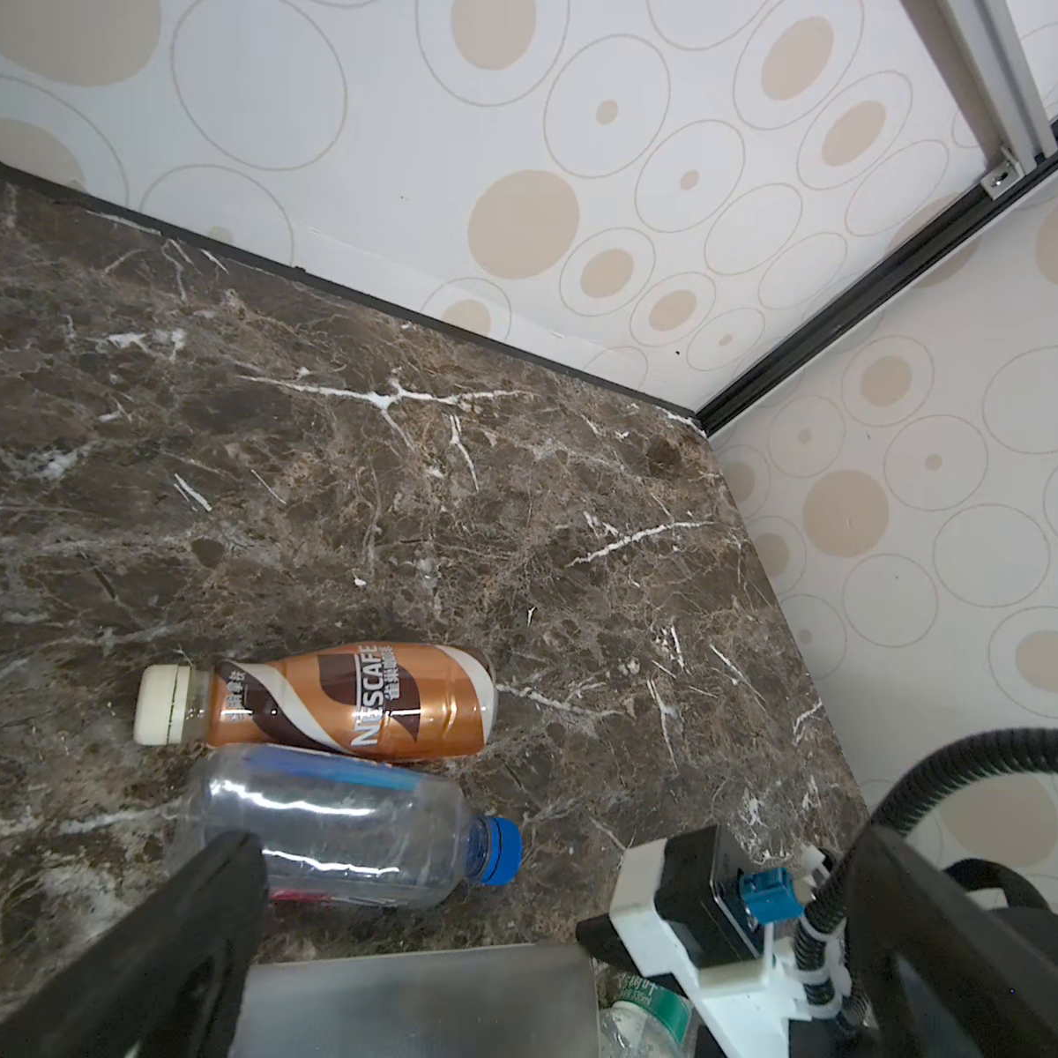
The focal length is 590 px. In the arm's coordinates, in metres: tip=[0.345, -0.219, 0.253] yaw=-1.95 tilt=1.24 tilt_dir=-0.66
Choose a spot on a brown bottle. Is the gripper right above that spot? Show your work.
Brown bottle: at (356, 702)
Going straight down, the gripper lands at: (173, 976)
Offset right in the image ≈ 0.032 m
Offset up in the image ≈ 0.099 m
Image right, in the arm's axes = (cos(yaw), sin(yaw)) = (cos(-1.95), sin(-1.95)) = (-0.370, -0.929)
Image up, in the arm's axes = (-sin(yaw), cos(yaw)) = (0.929, -0.370)
Move = offset right · image right + offset up · image up = 0.032 · (-0.370, -0.929) + 0.099 · (0.929, -0.370) = (0.080, -0.066) m
Goal = tip + move = (0.345, -0.219) + (0.080, -0.066) = (0.425, -0.285) m
Length of the move = √(0.080² + (-0.066)²) = 0.104 m
Lined up (within 0.02 m)? 0.104 ≥ 0.02, so no
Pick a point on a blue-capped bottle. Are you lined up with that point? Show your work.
Blue-capped bottle: at (346, 834)
Going straight down, the gripper lands at: (173, 976)
Offset right in the image ≈ 0.039 m
Offset up in the image ≈ 0.046 m
Image right, in the arm's axes = (cos(yaw), sin(yaw)) = (cos(-1.95), sin(-1.95)) = (-0.370, -0.929)
Image up, in the arm's axes = (-sin(yaw), cos(yaw)) = (0.929, -0.370)
Move = offset right · image right + offset up · image up = 0.039 · (-0.370, -0.929) + 0.046 · (0.929, -0.370) = (0.028, -0.053) m
Goal = tip + move = (0.345, -0.219) + (0.028, -0.053) = (0.373, -0.272) m
Length of the move = √(0.028² + (-0.053)²) = 0.060 m
Lined up (within 0.02 m)? 0.060 ≥ 0.02, so no
